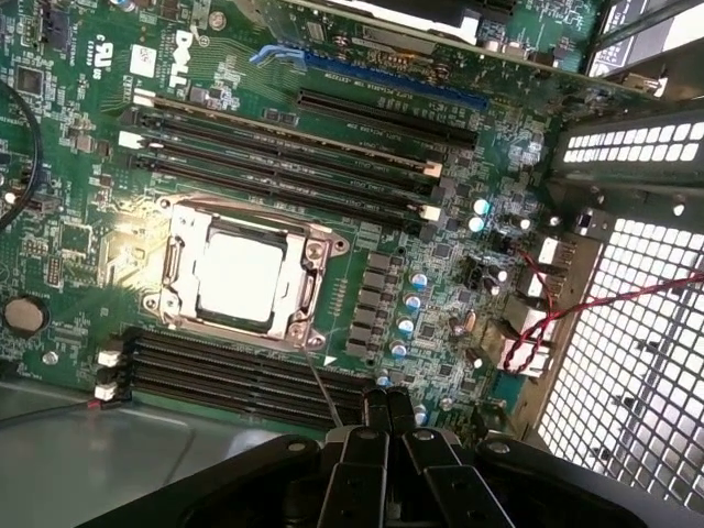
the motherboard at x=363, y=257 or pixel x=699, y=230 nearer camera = pixel x=699, y=230
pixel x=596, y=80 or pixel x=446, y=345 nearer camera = pixel x=596, y=80
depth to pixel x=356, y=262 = 9.3 inches
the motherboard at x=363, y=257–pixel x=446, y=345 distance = 2.8 inches
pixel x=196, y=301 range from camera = 9.2 inches
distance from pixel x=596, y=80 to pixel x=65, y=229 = 10.1 inches
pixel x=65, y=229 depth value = 9.1 inches
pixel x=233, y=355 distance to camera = 9.7 inches
